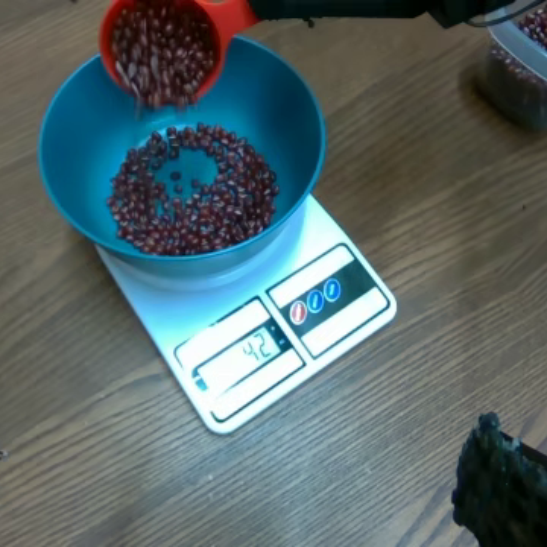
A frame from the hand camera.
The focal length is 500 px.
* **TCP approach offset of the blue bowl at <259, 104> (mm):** 292
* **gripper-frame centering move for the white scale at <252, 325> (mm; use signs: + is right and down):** [14, 102]
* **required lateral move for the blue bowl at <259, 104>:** right
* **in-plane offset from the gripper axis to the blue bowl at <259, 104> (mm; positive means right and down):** [19, -27]
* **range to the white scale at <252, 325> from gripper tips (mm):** 233
